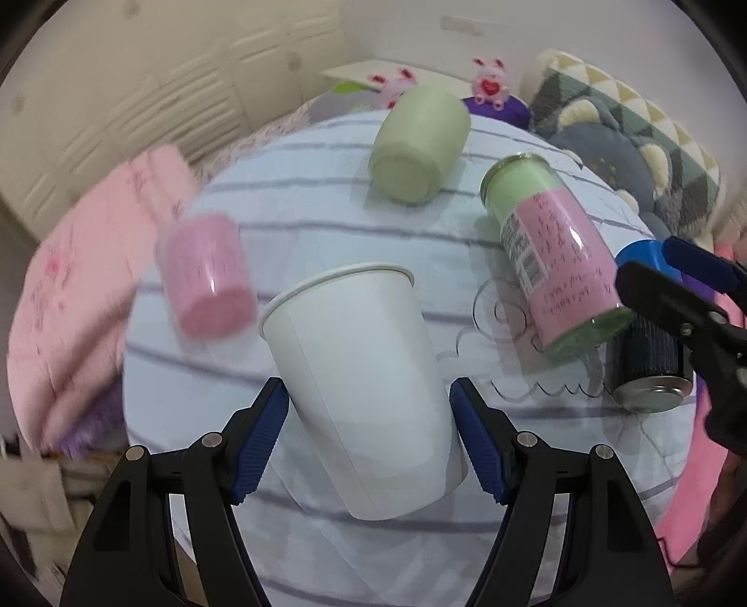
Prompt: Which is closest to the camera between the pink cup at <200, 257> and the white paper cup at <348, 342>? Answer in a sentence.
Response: The white paper cup is closer to the camera.

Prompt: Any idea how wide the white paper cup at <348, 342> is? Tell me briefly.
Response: 5.3 centimetres

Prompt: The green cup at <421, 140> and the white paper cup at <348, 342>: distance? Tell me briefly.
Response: Estimated: 17.0 centimetres.

